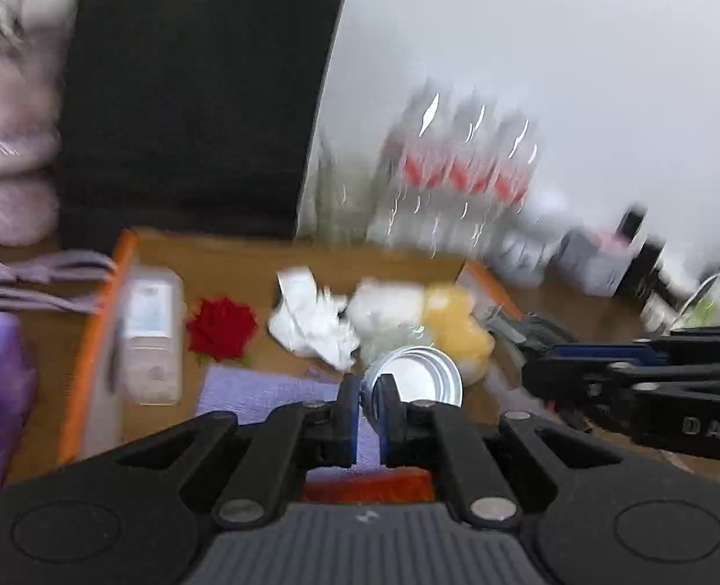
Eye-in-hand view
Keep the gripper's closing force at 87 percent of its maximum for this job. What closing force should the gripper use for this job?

The gripper should close at 87 percent of its maximum force.

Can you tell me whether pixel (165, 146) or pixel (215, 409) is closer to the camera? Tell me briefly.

Measured from the camera, the closer of pixel (165, 146) and pixel (215, 409) is pixel (215, 409).

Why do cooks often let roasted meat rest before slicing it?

Resting helps the meat hold on to its juices when it is cut.

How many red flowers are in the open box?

There is one red flower in the box.

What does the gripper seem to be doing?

It seems to be moving a round silver lid into or out of an open box of small items.

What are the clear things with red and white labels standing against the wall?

Plastic bottles

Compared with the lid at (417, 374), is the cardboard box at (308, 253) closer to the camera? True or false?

false

